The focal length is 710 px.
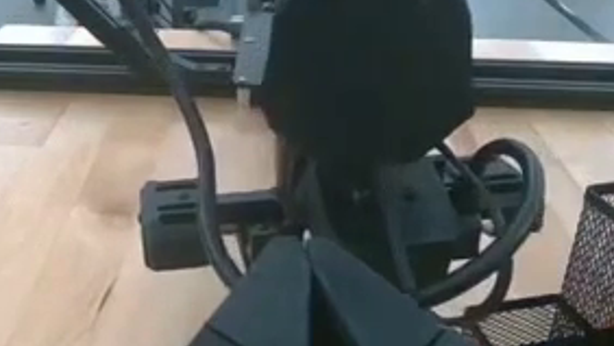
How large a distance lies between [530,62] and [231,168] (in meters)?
0.354

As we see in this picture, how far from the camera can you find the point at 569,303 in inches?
14.06

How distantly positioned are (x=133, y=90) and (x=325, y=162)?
0.453 meters

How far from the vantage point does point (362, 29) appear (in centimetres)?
20.3

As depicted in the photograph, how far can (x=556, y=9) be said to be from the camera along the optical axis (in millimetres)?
3440

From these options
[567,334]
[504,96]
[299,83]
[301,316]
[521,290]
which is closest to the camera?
[301,316]

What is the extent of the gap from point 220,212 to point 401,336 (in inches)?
9.33

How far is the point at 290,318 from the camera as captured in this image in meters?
0.075

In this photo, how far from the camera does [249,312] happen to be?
0.076 meters

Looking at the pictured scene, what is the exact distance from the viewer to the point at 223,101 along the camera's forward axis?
2.104 feet

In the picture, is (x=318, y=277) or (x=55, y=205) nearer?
(x=318, y=277)

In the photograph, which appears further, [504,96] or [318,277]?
[504,96]

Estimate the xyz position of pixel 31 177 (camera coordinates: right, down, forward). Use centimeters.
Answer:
(-20.2, 0.3, 50.2)

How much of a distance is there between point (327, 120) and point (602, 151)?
0.446m

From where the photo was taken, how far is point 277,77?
0.683 feet

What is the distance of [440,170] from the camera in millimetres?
289

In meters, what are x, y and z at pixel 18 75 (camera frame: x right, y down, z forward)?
(-0.268, -0.091, 0.632)

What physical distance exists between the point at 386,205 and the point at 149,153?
13.20 inches

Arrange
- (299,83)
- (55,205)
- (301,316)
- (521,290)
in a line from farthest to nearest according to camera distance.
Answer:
(55,205) > (521,290) > (299,83) > (301,316)

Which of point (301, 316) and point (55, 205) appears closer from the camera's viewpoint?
point (301, 316)

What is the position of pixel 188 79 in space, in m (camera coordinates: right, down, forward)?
(-0.110, -0.086, 0.639)

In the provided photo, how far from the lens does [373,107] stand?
0.689 feet

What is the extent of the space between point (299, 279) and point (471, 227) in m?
0.190
